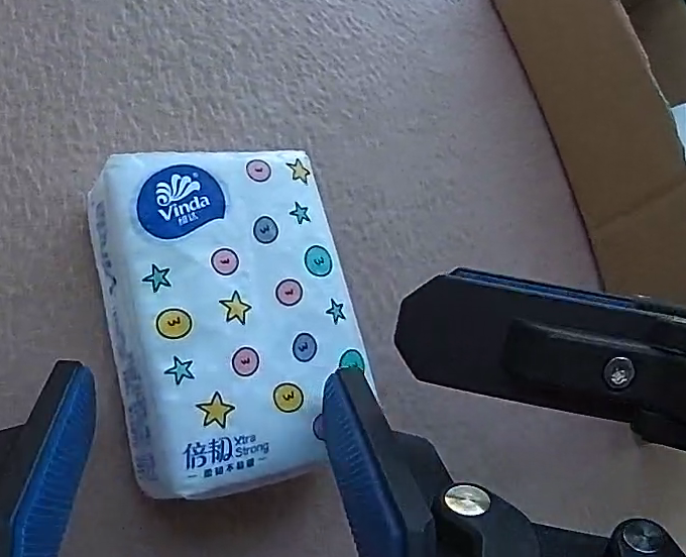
- What's the camera-distance offset of the spot at pixel (508, 213) beyond the spot at pixel (34, 124) in m? A rough figure will do.
- 0.10 metres.
- distance from camera to the spot at pixel (137, 79) in m? A rough figure will do.
- 0.16 metres.
- In this photo, does the spot at pixel (198, 294) lie less than 0.1 metres from the point the shot was taken from?
- No.
- How far is the spot at pixel (222, 295) from where the picture was taken in m? A rough figure will do.
- 0.13 metres.
- Is the spot at pixel (545, 34) further back in the scene than the spot at pixel (381, 183)?
- Yes.
